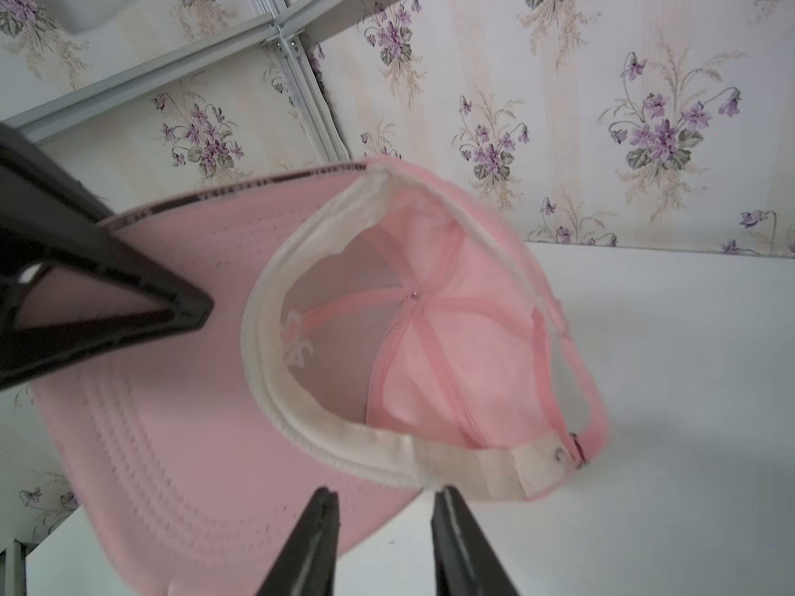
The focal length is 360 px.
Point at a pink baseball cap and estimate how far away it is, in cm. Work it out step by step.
Position in the image: (182, 442)
Opposite edges: (237, 182), (367, 535)
Size in pixels = sqrt((367 - 237)**2 + (535 - 182)**2) = 376 px
True size ~ 16.4 cm
Distance from the camera = focal length * true size / size in pixels = 360 * 16.4 / 376 = 15.7 cm
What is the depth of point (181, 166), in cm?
57.5
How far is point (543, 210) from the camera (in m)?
0.544
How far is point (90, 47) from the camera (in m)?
0.480
